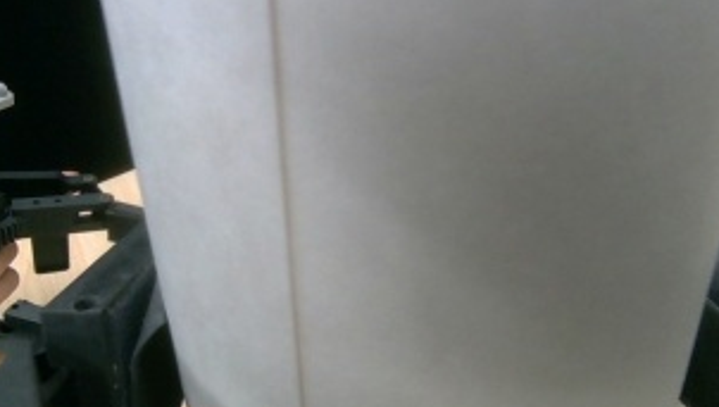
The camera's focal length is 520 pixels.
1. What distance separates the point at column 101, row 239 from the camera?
I'd say 43.9 cm.
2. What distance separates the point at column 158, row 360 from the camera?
I'd say 7.1 cm.
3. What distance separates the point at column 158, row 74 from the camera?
I'd say 4.7 cm.
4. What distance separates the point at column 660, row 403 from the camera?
I'd say 6.3 cm.
